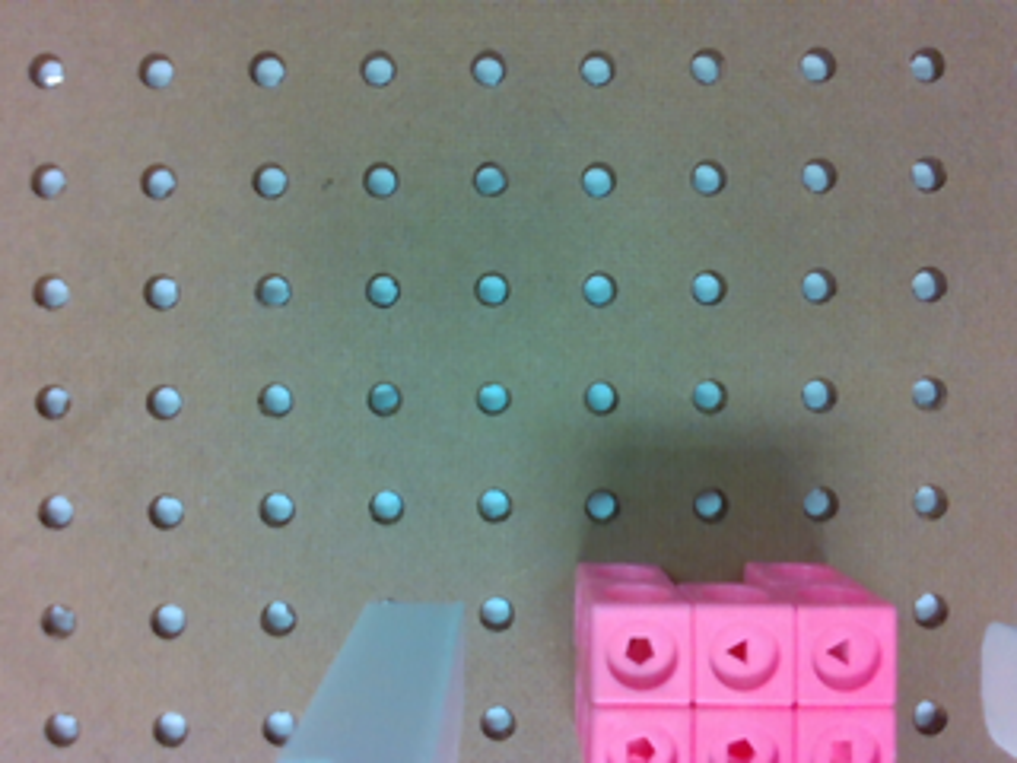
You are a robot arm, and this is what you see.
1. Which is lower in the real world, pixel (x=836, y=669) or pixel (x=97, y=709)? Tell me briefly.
It's pixel (x=97, y=709).
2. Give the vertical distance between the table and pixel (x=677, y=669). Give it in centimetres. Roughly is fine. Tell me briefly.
Its height is 4 centimetres.
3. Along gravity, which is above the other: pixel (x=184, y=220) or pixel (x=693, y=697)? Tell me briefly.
Pixel (x=693, y=697) is higher.
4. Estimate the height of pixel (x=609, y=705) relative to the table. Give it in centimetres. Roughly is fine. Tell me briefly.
Its height is 4 centimetres.
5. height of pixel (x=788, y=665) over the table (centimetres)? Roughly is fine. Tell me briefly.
Its height is 4 centimetres.
